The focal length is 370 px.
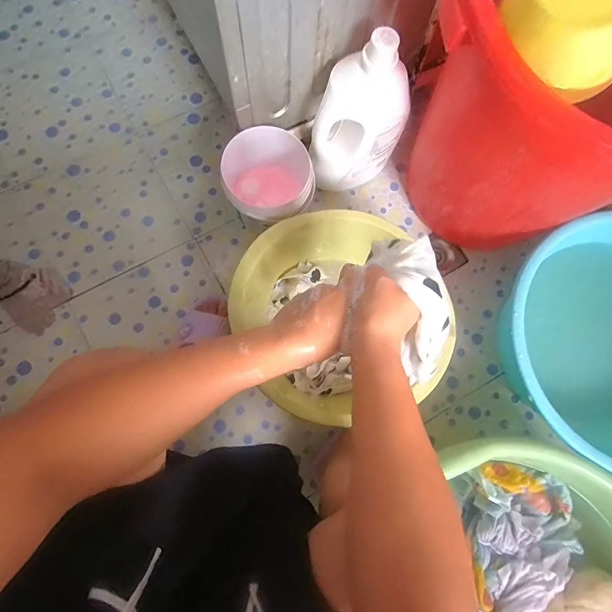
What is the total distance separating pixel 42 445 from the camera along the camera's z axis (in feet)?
0.77

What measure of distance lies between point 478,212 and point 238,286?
0.47 metres

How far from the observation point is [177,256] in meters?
0.83

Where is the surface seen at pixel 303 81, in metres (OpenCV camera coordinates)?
(-0.004, -0.410, 0.676)

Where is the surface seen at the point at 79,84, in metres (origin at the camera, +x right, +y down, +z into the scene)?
(-0.555, -0.543, 0.905)

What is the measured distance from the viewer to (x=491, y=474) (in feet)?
2.12

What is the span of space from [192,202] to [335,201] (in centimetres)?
33.6

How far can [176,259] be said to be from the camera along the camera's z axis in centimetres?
82.6

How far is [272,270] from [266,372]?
452 mm

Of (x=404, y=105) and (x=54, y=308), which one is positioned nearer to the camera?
(x=404, y=105)

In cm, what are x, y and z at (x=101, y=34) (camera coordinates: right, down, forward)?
(-51.1, -67.9, 92.6)

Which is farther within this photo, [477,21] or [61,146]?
[61,146]

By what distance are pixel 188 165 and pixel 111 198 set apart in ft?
0.64

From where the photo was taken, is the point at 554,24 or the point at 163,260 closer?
the point at 554,24

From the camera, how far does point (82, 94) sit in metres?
0.90

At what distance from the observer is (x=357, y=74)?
2.033 feet

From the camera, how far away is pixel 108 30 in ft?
3.05

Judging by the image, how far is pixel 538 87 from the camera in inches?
16.01

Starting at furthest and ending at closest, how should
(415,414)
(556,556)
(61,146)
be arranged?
1. (61,146)
2. (556,556)
3. (415,414)

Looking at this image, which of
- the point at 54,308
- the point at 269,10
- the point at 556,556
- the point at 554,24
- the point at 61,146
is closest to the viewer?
the point at 554,24

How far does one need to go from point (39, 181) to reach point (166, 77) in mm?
392

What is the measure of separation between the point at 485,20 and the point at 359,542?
551 mm

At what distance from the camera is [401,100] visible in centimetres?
65.8
